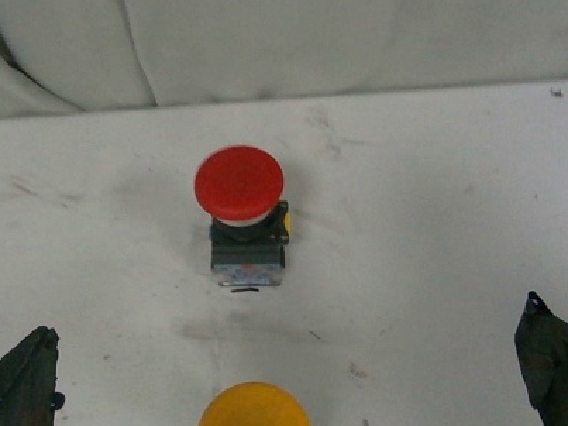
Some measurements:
<question>6.7in: is point [365, 164] farther than that from the camera? True or false?</question>
<answer>True</answer>
<question>Point [447, 195] is it farther from camera than point [10, 408]? True or false?</question>
<answer>True</answer>
<question>If you stretched a string from point [331, 253] straight to point [7, 57], how long would it be in inches?</question>
<answer>~8.2in</answer>
<question>Checking: how far is point [344, 256] from point [10, 408] in inches?</question>
<answer>~9.1in</answer>
<question>So how far away from us is point [344, 256] in this picture in inches?</question>
<answer>~11.9in</answer>
<question>From this vantage point, how far off is point [331, 253] in inches?</question>
<answer>~11.9in</answer>
<question>Compute the depth of point [478, 303] in camera coordinates. Measure in inches.</question>
<answer>~11.3in</answer>
